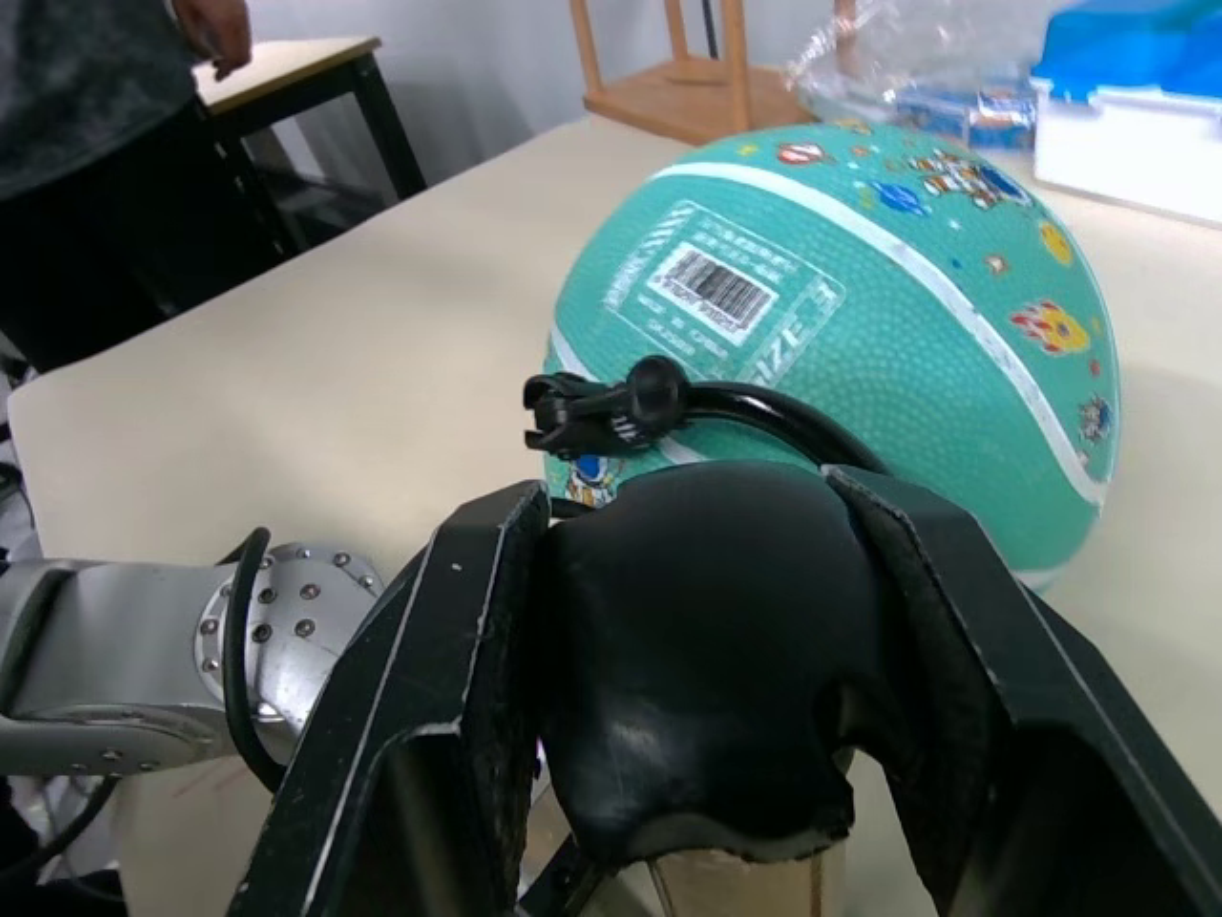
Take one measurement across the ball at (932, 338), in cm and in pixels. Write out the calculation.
True span: about 14.7 cm
Opposite edges: (625, 203), (1118, 420)
Span in the image = sqrt((1118 - 625)^2 + (420 - 203)^2) = 539 px
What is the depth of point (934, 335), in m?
0.170
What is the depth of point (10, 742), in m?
0.217
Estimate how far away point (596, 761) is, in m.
0.065
